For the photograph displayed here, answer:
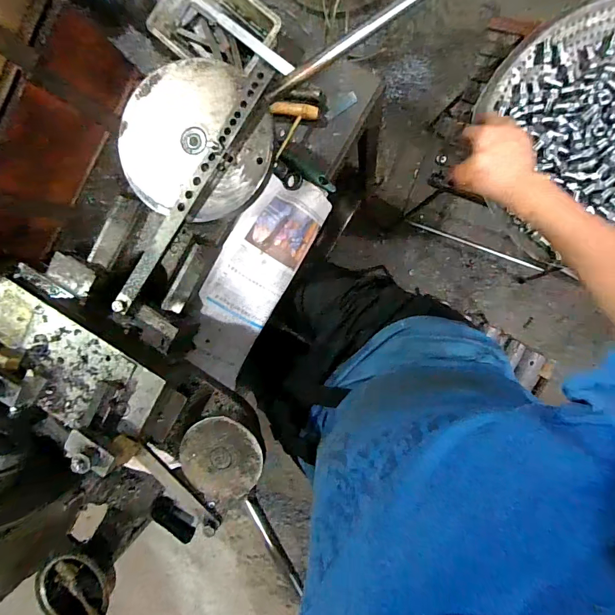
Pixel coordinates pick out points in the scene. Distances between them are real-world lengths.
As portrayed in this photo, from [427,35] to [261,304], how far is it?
1.15 meters

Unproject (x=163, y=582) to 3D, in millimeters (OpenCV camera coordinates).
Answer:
(-580, 1107, 1501)

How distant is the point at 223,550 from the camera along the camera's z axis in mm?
1369

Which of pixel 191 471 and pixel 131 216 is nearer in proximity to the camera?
pixel 191 471

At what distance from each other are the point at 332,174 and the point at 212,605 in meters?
1.60

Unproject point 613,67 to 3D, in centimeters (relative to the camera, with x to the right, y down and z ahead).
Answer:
(43.7, -34.4, 53.3)

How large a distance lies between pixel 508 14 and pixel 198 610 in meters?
2.32

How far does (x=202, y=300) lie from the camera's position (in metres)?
0.57

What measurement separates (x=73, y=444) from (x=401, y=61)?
1379 millimetres

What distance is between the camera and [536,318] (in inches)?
47.18

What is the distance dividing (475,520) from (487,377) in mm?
265

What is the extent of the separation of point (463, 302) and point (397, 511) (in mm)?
1112

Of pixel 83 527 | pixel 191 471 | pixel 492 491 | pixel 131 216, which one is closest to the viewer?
pixel 492 491

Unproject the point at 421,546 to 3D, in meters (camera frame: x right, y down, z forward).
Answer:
(0.067, 0.140, 0.219)

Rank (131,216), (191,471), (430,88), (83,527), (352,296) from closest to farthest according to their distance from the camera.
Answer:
(191,471)
(131,216)
(352,296)
(83,527)
(430,88)

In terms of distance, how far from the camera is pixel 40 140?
51.6 cm

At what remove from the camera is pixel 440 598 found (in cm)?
18.9

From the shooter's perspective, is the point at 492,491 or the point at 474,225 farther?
the point at 474,225

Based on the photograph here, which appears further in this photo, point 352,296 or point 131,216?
point 352,296

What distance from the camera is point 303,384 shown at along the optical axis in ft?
2.08

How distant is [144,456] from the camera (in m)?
0.45

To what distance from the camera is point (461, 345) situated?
534 millimetres

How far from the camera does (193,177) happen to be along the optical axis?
1.433ft
